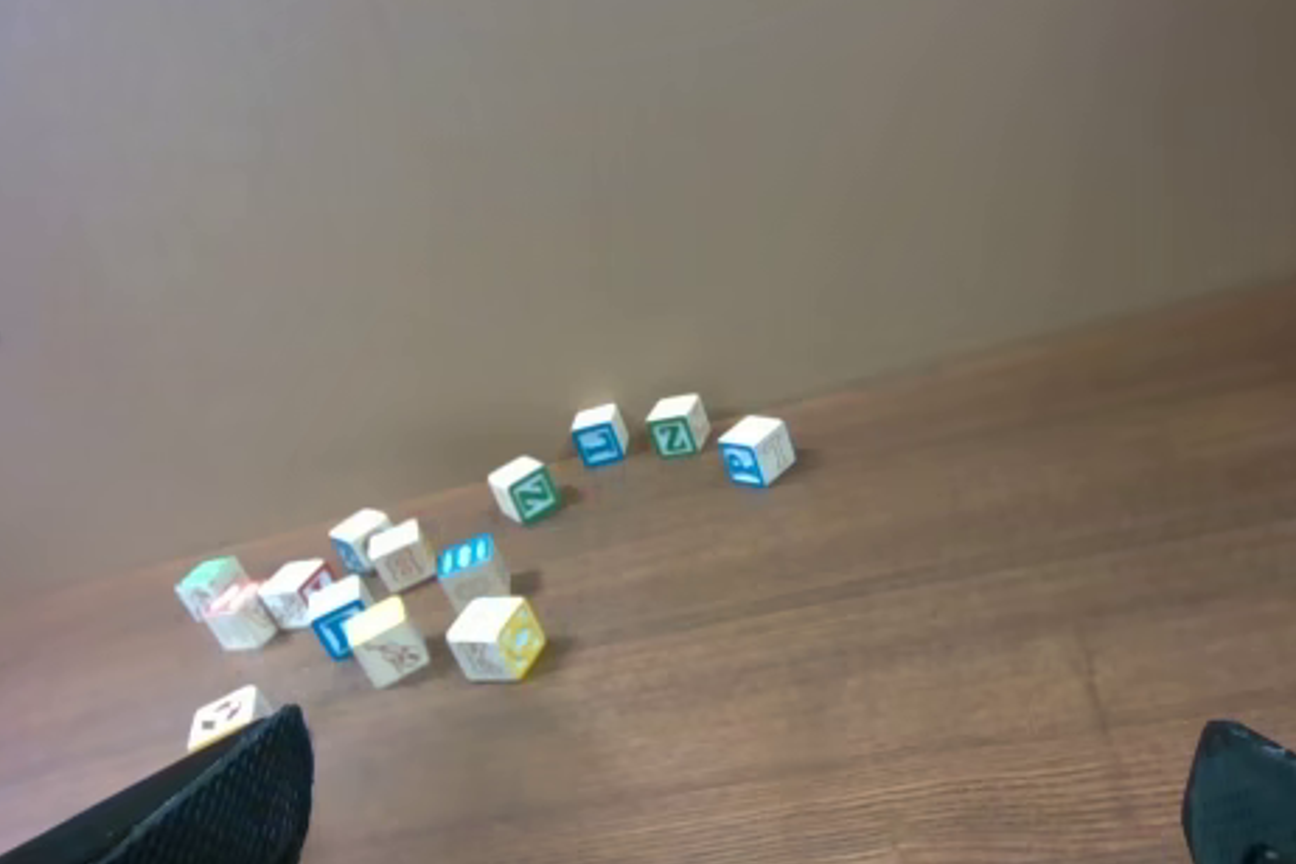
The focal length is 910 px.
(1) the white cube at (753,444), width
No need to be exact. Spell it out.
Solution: four centimetres
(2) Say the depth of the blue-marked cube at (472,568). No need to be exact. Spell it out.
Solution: forty-nine centimetres
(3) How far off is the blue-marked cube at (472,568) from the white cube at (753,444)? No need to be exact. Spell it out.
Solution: seventeen centimetres
